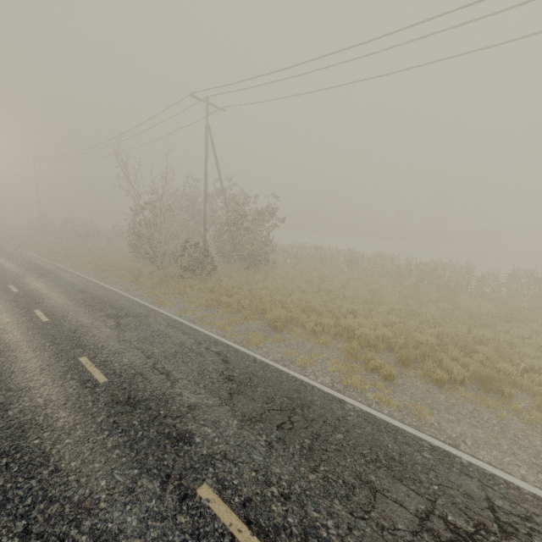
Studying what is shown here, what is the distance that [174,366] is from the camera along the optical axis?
7.61 meters

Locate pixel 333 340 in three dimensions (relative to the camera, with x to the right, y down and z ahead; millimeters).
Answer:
(2211, 2481, 9625)

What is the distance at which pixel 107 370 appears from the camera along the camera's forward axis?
734 cm

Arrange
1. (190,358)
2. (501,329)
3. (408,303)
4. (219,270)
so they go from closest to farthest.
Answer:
(190,358)
(501,329)
(408,303)
(219,270)

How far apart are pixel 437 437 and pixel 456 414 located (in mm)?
1142

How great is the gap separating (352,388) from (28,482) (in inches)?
264

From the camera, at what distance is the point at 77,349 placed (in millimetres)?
8414

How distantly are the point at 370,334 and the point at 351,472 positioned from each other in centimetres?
518

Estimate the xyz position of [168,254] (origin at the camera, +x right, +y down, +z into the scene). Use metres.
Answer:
(-7.75, -1.24, 20.42)

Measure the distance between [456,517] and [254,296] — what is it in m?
11.5

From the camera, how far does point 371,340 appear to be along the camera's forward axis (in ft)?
30.1

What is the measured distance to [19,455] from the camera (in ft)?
15.9

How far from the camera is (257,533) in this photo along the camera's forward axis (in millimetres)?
3682

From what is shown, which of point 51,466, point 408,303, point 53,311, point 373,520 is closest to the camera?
point 373,520

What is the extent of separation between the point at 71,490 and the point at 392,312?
1214 centimetres

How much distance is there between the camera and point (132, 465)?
4637mm

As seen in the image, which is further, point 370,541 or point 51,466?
point 51,466

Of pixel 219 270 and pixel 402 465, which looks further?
pixel 219 270

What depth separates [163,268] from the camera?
20781mm

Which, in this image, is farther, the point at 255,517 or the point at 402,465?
the point at 402,465
